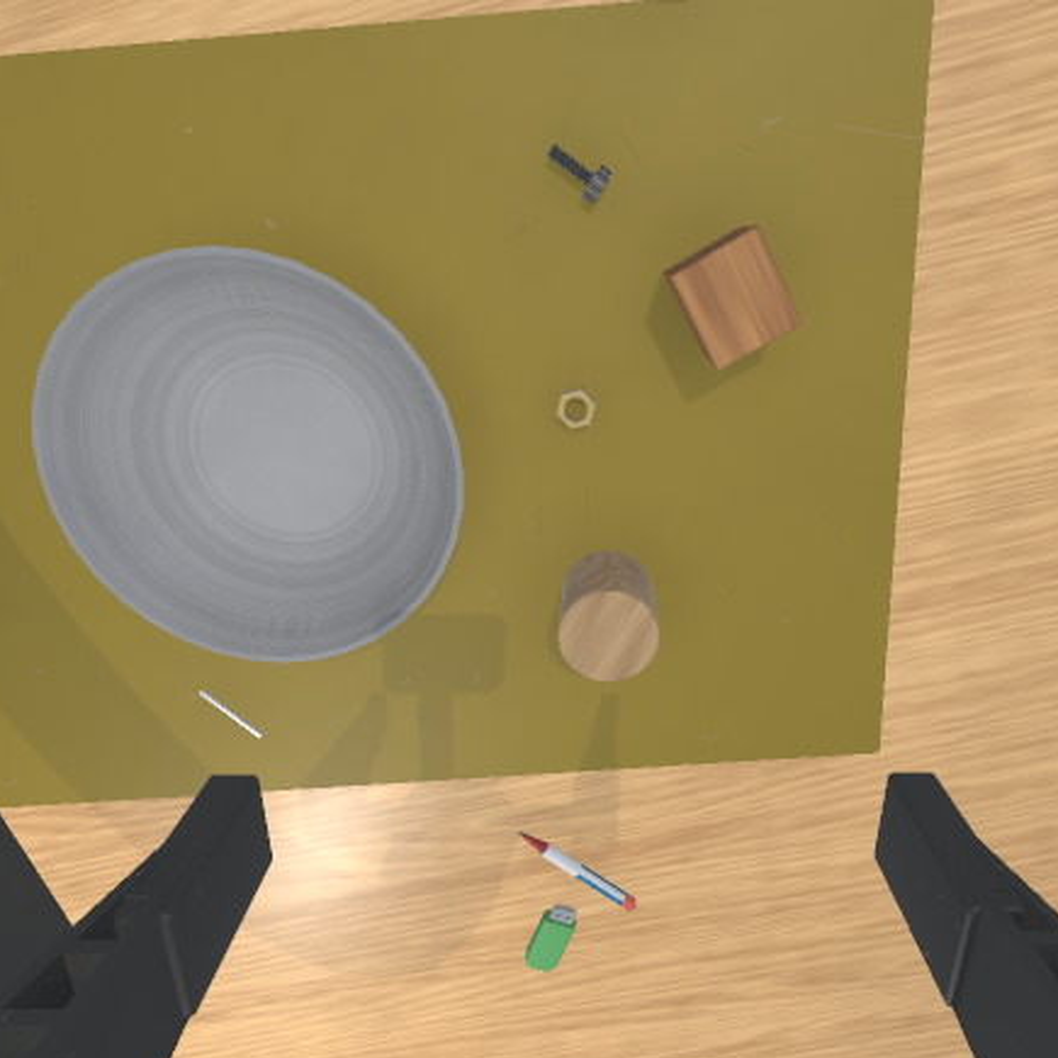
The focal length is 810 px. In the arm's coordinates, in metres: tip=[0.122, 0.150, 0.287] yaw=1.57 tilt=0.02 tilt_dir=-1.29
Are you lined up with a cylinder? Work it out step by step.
Cylinder: at (609, 616)
Spot straight below the gripper: (589, 439)
Gap right in the image ≈ 0.010 m
Gap up in the image ≈ -0.067 m
Image right, in the arm's axes = (cos(yaw), sin(yaw)) = (cos(1.57), sin(1.57)) = (0.001, 1.000)
Image up, in the arm's axes = (-sin(yaw), cos(yaw)) = (-1.000, 0.001)
Move = gap right × image right + gap up × image up = 0.010 × (0.001, 1.000) + (-0.067) × (-1.000, 0.001) = (0.067, 0.010) m
Goal = tip + move = (0.122, 0.150) + (0.067, 0.010) = (0.189, 0.160) m
Length of the move = √(0.067² + 0.010²) = 0.068 m
Lined up (within 0.02 m)? 0.068 ≥ 0.02, so no
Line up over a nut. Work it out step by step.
Nut: at (580, 395)
Spot straight below the gripper: (589, 439)
Gap right in the image ≈ -0.005 m
Gap up in the image ≈ 0.022 m
Image right, in the arm's axes = (cos(yaw), sin(yaw)) = (cos(1.57), sin(1.57)) = (0.001, 1.000)
Image up, in the arm's axes = (-sin(yaw), cos(yaw)) = (-1.000, 0.001)
Move = gap right × image right + gap up × image up = -0.005 × (0.001, 1.000) + 0.022 × (-1.000, 0.001) = (-0.022, -0.005) m
Goal = tip + move = (0.122, 0.150) + (-0.022, -0.005) = (0.100, 0.145) m
Length of the move = √((-0.022)² + (-0.005)²) = 0.023 m
Lined up to begin with (within 0.02 m)? 0.023 ≥ 0.02, so no
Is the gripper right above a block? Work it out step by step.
Block: at (733, 295)
Spot straight below the gripper: (589, 439)
Gap right in the image ≈ 0.054 m
Gap up in the image ≈ 0.068 m
Image right, in the arm's axes = (cos(yaw), sin(yaw)) = (cos(1.57), sin(1.57)) = (0.001, 1.000)
Image up, in the arm's axes = (-sin(yaw), cos(yaw)) = (-1.000, 0.001)
Move = gap right × image right + gap up × image up = 0.054 × (0.001, 1.000) + 0.068 × (-1.000, 0.001) = (-0.068, 0.054) m
Goal = tip + move = (0.122, 0.150) + (-0.068, 0.054) = (0.054, 0.204) m
Length of the move = √((-0.068)² + 0.054²) = 0.087 m
Lined up (within 0.02 m)? 0.087 ≥ 0.02, so no
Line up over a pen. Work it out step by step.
Pen: at (582, 871)
Spot straight below the gripper: (589, 439)
Gap right in the image ≈ -0.001 m
Gap up in the image ≈ -0.254 m
Image right, in the arm's axes = (cos(yaw), sin(yaw)) = (cos(1.57), sin(1.57)) = (0.001, 1.000)
Image up, in the arm's axes = (-sin(yaw), cos(yaw)) = (-1.000, 0.001)
Move = gap right × image right + gap up × image up = -0.001 × (0.001, 1.000) + (-0.254) × (-1.000, 0.001) = (0.254, -0.001) m
Goal = tip + move = (0.122, 0.150) + (0.254, -0.001) = (0.376, 0.149) m
Length of the move = √(0.254² + (-0.001)²) = 0.254 m
Lined up to begin with (within 0.02 m)? 0.254 ≥ 0.02, so no
